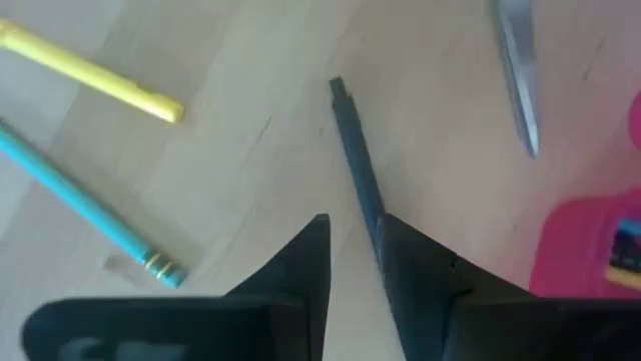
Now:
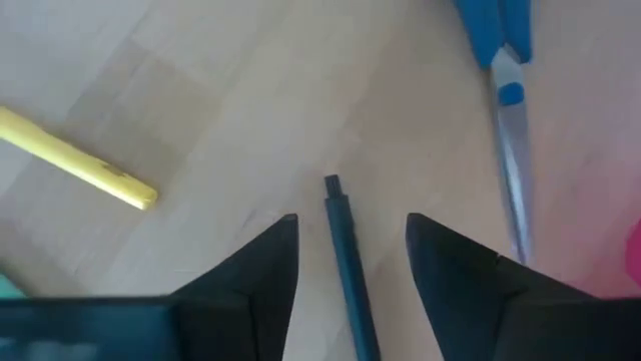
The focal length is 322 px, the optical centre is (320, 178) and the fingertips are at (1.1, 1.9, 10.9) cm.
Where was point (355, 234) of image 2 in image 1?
[362, 132]
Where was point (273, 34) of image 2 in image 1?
out of view
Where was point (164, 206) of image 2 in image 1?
[190, 118]
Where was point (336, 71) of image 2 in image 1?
out of view
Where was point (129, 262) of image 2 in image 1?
[166, 169]
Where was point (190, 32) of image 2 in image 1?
out of view
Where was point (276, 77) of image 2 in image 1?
out of view
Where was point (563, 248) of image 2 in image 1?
[571, 138]
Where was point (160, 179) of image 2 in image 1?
[185, 95]
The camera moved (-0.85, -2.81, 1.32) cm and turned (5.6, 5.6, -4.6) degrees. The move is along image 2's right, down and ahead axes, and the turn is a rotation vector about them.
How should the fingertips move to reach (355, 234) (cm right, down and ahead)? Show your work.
In image 1: (362, 132)
Lens distortion: small
Corrected for the turn = (362, 132) rotated by (-5.6, -5.6, 4.6) degrees = (332, 166)
Shift in y = 166 − 234 = -68 px
Pixels from centre = 166 − 178 = -12 px
Depth = (focal length × move down − pixels from centre × move ahead) / shift = (322 × (-2.81) − (-12) × 1.32) / (-68) = (-904.82 − (-15.84)) / (-68) = -888.98 / (-68) = 13.1 cm
Right of the camera = (x − centre x) × depth / focal length = (355 − 320) × 13.1 / 322 = 1.4 cm
Down from the camera = (y − centre y) × depth / focal length = (234 − 178) × 13.1 / 322 = 2.3 cm
From the fingertips = (right, down, depth) − fingertips = (1.4, 2.3, 13.1) − (1.1, 1.9, 10.9) = (0.3, 0.4, 2.2) cm
Would the fingertips close on that exact spot? no
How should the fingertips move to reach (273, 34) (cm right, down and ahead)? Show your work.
In image 1: out of view, so can't triangulate
Estimated depth ≈ 13.3 cm
Right of the camera = (x − centre x) × depth / focal length = (273 − 320) × 13.3 / 322 = -1.9 cm
Down from the camera = (y − centre y) × depth / focal length = (34 − 178) × 13.3 / 322 = -5.9 cm
From the fingertips = (right, down, depth) − fingertips = (-1.9, -5.9, 13.3) − (1.1, 1.9, 10.9) = (-3.0, -7.8, 2.4) cm
Would the fingertips close on that exact spot? no
